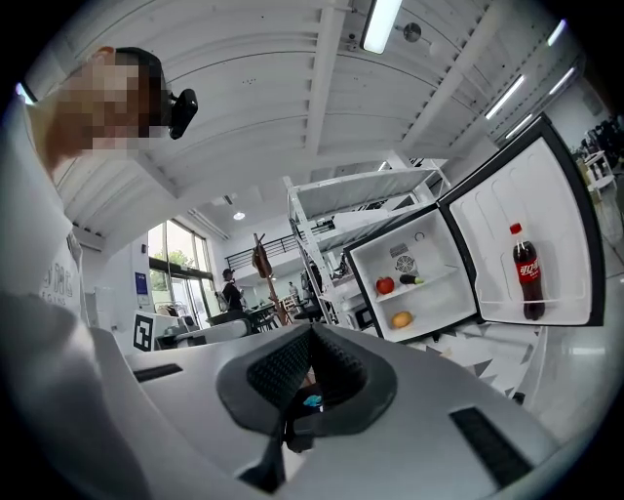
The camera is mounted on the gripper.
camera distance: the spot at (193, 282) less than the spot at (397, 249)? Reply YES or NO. NO
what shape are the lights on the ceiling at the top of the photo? they're mostly long, thin rectangles.
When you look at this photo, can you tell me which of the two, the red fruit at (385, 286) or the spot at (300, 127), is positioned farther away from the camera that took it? the spot at (300, 127)
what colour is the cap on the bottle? the bottle cap is red.
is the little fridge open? yes, its door is swung wide open.
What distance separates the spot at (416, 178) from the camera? 151 centimetres
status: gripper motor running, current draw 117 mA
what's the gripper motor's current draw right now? it's drawing 117 mA.
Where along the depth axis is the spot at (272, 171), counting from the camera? 173 centimetres
